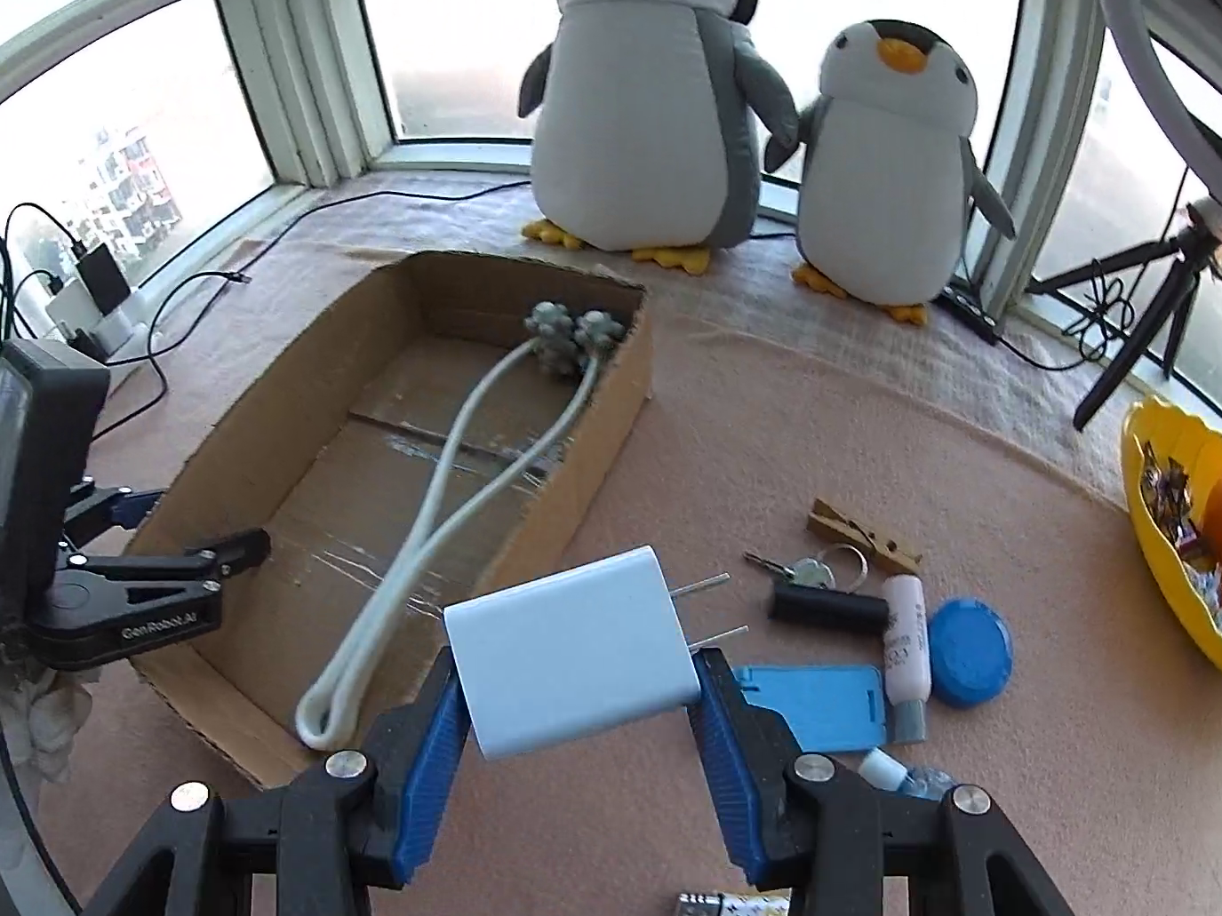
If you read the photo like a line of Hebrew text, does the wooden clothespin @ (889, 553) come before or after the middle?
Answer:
before
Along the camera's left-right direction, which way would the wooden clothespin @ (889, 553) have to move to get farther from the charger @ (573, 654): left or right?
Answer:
right
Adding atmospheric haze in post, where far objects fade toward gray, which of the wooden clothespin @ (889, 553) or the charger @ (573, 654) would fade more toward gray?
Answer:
the wooden clothespin
